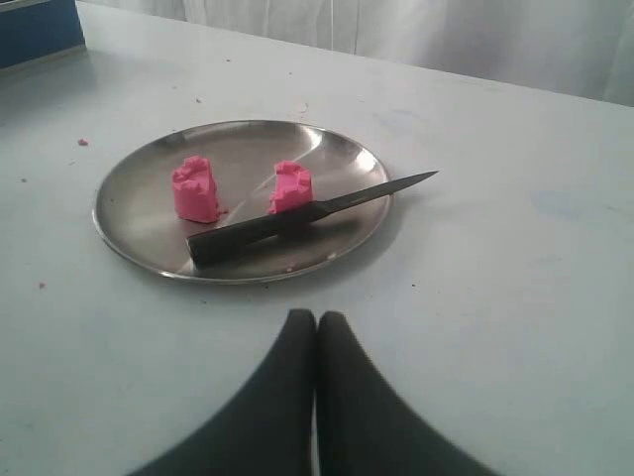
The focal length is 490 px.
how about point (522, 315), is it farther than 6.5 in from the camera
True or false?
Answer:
true
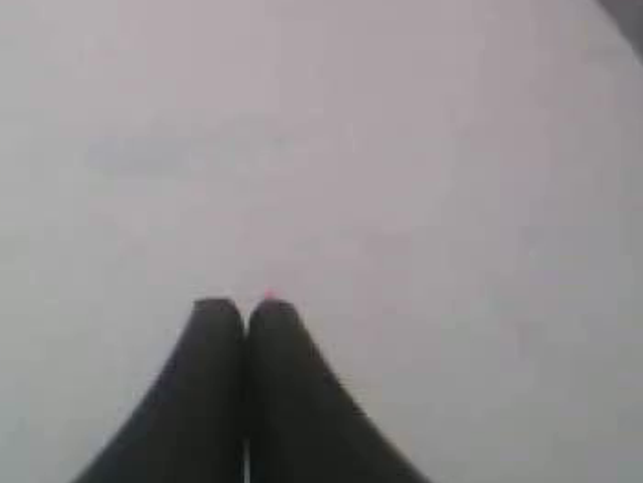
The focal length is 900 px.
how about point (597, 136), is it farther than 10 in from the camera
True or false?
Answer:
true
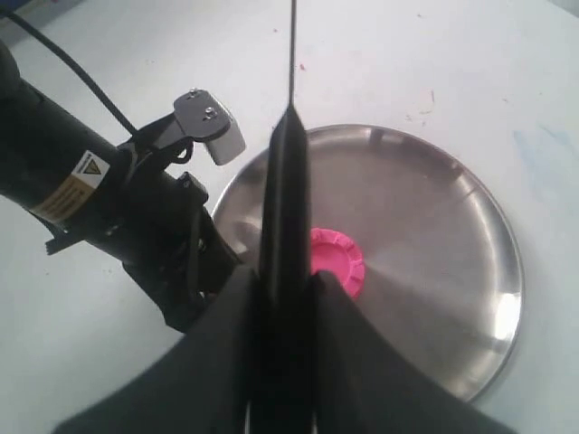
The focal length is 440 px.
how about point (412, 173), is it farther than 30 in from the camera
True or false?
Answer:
false
